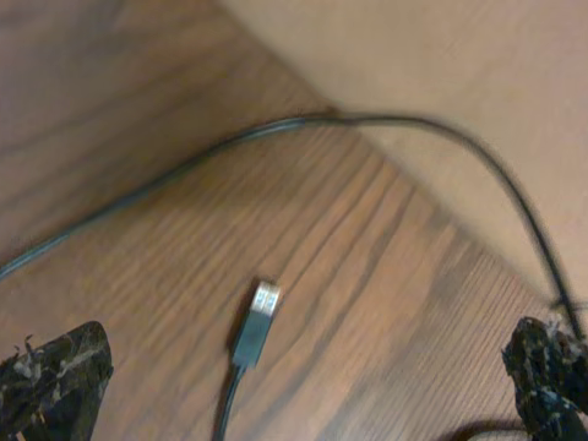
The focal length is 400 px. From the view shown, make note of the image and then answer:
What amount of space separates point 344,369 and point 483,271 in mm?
107

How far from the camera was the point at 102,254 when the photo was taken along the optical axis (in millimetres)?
203

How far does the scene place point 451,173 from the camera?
221 millimetres

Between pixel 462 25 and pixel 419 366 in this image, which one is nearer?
pixel 462 25

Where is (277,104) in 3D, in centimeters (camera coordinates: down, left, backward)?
(-7.1, 1.0, -24.2)

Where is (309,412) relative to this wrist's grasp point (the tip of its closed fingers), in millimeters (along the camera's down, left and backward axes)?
(65, -6, -110)

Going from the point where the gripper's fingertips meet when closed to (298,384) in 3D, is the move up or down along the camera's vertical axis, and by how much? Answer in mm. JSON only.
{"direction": "down", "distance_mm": 51}

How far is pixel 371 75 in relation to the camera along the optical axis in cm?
20.7

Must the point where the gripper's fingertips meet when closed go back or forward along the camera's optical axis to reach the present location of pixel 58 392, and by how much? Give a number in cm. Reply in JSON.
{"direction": "back", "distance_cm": 1.9}

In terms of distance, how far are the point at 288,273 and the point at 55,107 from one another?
0.155 metres

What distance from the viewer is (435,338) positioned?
0.748 feet

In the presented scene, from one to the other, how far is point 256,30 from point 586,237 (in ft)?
0.705

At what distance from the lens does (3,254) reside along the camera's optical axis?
0.194 metres

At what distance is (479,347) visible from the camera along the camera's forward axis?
0.763 feet

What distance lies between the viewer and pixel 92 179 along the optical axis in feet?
0.689

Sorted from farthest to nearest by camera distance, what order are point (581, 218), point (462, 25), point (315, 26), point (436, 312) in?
1. point (436, 312)
2. point (315, 26)
3. point (581, 218)
4. point (462, 25)

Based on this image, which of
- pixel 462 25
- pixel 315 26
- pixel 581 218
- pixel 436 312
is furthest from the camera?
pixel 436 312

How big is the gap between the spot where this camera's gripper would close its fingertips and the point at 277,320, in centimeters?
11.9

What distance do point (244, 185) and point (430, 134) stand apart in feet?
0.345

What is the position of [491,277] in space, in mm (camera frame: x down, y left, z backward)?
(35, -123, -245)

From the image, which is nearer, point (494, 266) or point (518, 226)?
point (518, 226)

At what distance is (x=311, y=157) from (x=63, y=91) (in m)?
0.142

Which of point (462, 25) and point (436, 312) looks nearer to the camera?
point (462, 25)

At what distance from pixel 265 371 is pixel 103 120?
161mm

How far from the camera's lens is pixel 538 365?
0.083 metres

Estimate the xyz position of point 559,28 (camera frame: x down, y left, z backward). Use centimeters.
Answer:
(-6.4, -8.9, -13.0)

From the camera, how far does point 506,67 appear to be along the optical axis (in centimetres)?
15.3
